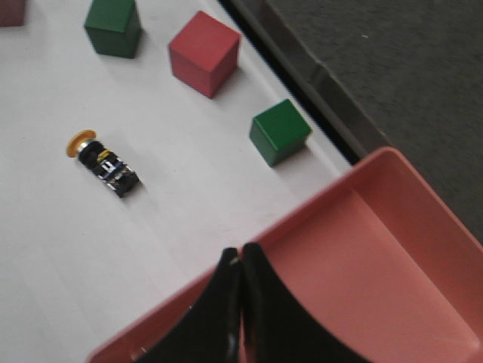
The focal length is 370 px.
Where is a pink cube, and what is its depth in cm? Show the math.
Location: (204, 49)
Edges: (185, 82), (223, 24)
Size in pixels = sqrt((223 - 185)^2 + (82 - 24)^2) = 69 px
Actual size ≈ 8.1 cm
Distance from the camera = focal length * actual size / size in pixels = 370 * 8.1 / 69 = 43.4 cm
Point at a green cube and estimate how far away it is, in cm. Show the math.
Location: (281, 131)
Edges: (257, 147), (301, 117)
Size in pixels = sqrt((301 - 257)^2 + (147 - 117)^2) = 53 px
Actual size ≈ 6.1 cm
Distance from the camera = focal length * actual size / size in pixels = 370 * 6.1 / 53 = 42.6 cm
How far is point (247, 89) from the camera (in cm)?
46.9
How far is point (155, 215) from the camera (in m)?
0.412
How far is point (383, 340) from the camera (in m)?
0.384
